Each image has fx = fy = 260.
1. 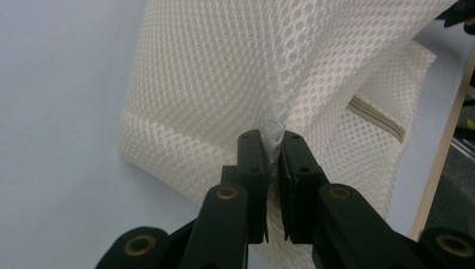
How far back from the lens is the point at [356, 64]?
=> The camera is 13.3 cm from the point at [356, 64].
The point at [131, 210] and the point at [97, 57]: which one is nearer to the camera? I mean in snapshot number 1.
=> the point at [131, 210]
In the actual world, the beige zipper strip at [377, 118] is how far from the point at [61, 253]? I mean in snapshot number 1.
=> It comes to 22.0 cm.
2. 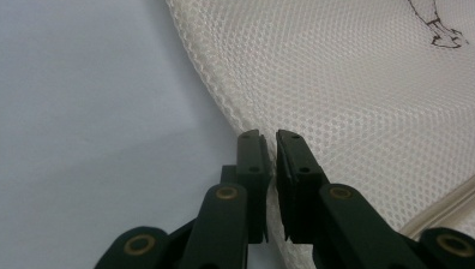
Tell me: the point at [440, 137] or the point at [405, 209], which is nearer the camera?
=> The point at [405, 209], by the look of it.
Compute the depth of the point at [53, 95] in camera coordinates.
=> The point at [53, 95] sits about 12.6 cm away.
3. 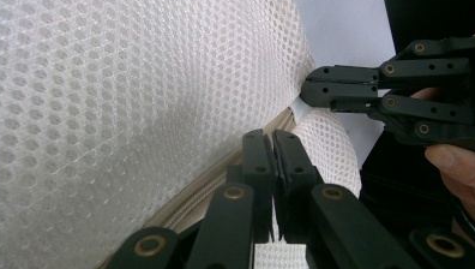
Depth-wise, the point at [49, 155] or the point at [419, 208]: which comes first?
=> The closer one is the point at [49, 155].
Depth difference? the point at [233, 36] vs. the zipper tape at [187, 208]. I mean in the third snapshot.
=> 2.8 cm farther.
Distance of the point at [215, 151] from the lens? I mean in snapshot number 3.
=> Close to 11.2 cm.
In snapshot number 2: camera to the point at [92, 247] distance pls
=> Close to 11.3 cm.
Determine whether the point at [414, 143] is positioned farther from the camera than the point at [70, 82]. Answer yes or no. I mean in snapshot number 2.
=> yes
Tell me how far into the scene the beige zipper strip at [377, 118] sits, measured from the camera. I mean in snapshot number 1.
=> Around 18.6 cm.
